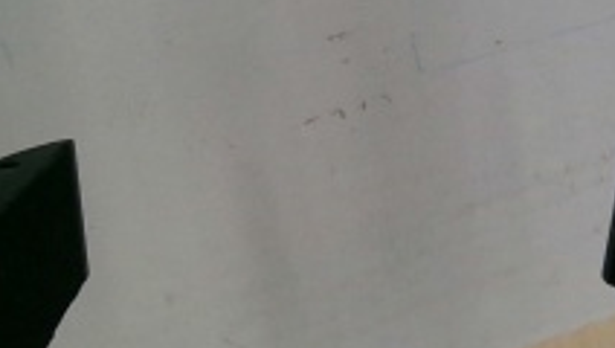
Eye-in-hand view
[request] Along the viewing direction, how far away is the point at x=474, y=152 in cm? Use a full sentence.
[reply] Relative to the camera, the point at x=474, y=152 sits at a depth of 24.4 cm.
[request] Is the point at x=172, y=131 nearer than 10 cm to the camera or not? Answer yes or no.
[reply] no
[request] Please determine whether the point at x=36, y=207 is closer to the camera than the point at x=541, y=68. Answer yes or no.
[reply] yes
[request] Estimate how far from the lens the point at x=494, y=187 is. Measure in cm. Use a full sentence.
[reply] By my estimate, the point at x=494, y=187 is 24.9 cm from the camera.
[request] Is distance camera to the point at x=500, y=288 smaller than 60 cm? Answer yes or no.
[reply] yes
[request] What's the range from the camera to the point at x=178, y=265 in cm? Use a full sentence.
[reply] The camera's distance to the point at x=178, y=265 comes out to 23.0 cm.
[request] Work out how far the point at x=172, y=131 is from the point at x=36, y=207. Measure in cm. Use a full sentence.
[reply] The Euclidean distance from the point at x=172, y=131 to the point at x=36, y=207 measures 13.7 cm.
